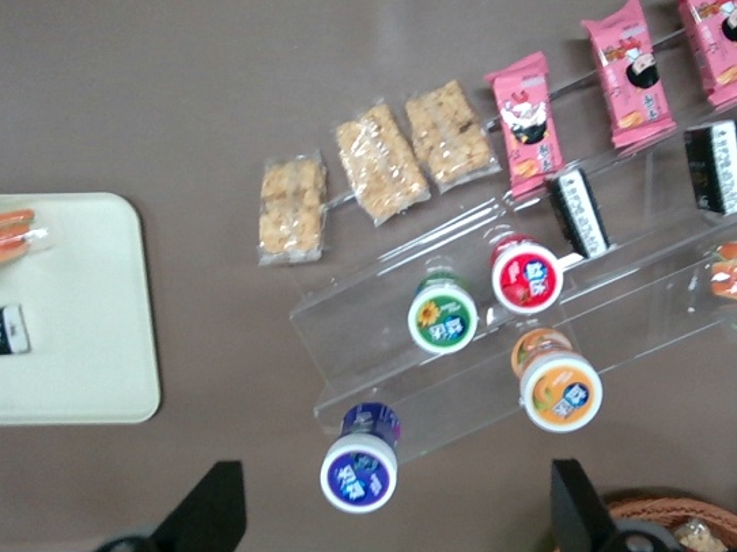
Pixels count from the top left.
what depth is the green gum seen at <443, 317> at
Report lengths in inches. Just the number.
16.5

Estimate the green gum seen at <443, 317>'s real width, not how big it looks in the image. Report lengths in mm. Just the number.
55

